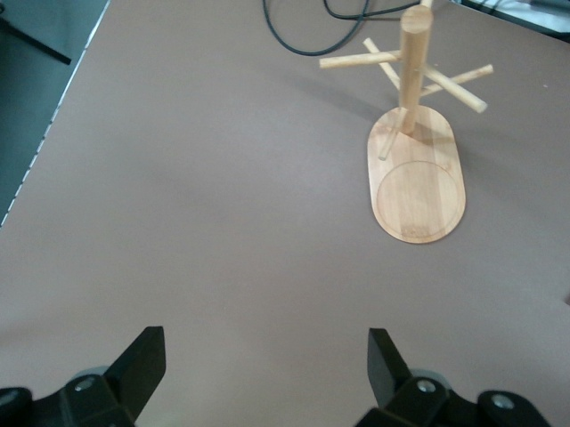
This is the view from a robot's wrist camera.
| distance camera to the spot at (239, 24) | 65.2 cm |
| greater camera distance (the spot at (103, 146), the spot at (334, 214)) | The spot at (103, 146) |
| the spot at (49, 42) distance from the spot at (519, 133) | 218.5 cm |
